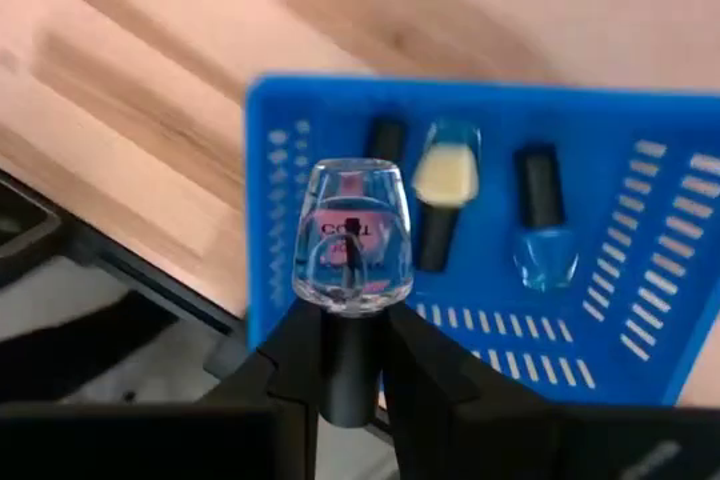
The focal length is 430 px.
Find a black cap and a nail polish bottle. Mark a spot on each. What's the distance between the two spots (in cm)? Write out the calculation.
Black cap: at (539, 179), depth ≈ 16.7 cm
Nail polish bottle: at (544, 240), depth ≈ 17.2 cm
Offset across the image ≈ 2.4 cm
Depth offset = 17.2 - 16.7 = 0.5 cm
Distance = √(offset across the image² + depth offset²) = √(2.4² + 0.5²) = 2.5 cm
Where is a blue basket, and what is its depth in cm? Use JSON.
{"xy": [598, 342], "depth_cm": 17.6}
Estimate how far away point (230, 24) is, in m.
0.177
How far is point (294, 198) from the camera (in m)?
0.176
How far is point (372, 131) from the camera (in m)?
0.179
